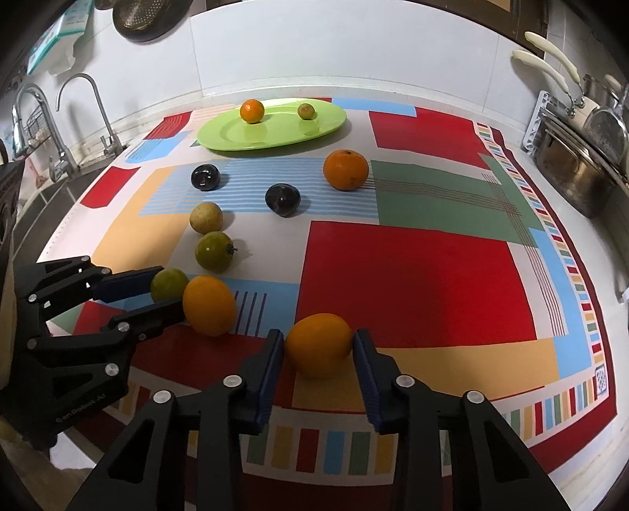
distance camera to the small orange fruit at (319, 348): 10.8 cm.
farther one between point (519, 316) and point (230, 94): Point (230, 94).
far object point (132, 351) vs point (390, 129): Point (390, 129).
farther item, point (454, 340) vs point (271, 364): Point (454, 340).
